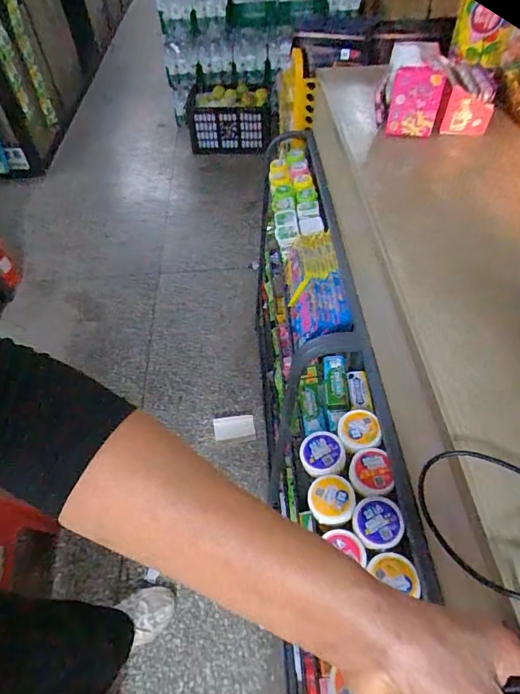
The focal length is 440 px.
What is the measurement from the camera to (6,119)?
2.135 metres

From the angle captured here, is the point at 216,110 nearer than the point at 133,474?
No

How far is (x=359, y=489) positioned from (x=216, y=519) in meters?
0.304

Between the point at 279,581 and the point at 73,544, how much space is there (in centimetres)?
113.6

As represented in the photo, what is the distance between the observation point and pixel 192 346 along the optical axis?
1612mm

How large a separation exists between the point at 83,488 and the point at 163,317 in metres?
1.504

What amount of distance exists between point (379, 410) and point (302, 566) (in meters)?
0.361

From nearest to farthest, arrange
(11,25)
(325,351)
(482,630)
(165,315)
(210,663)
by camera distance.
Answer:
1. (482,630)
2. (325,351)
3. (210,663)
4. (165,315)
5. (11,25)

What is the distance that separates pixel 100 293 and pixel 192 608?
1235 millimetres

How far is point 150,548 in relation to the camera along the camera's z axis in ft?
0.814

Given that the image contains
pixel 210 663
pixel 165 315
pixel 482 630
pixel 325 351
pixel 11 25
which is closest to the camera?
pixel 482 630

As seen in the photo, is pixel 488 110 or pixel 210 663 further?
pixel 210 663

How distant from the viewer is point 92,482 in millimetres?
242

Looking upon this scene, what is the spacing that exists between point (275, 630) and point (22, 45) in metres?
2.616

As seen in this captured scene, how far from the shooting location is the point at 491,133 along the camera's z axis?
68.5 cm

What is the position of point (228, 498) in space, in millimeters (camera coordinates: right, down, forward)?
(-18, 86, 248)

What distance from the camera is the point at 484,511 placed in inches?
13.57

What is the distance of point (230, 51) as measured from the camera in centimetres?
218.0

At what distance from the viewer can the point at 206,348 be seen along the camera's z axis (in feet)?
5.225

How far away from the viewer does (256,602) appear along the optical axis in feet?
0.792

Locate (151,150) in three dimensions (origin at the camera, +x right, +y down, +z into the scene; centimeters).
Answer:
(-56.3, -102.4, 228.5)

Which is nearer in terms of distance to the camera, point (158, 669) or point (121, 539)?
point (121, 539)

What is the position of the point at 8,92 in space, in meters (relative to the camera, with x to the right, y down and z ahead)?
(-1.187, -1.201, 2.070)
